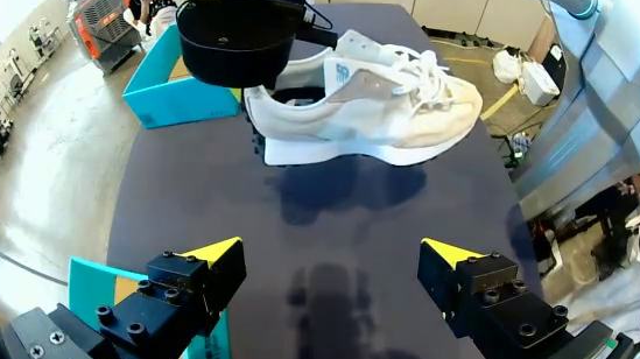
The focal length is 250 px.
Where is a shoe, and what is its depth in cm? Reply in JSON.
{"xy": [391, 107], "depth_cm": 23.3}
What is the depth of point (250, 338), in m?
0.309
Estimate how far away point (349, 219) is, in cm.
44.2
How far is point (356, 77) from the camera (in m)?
0.205
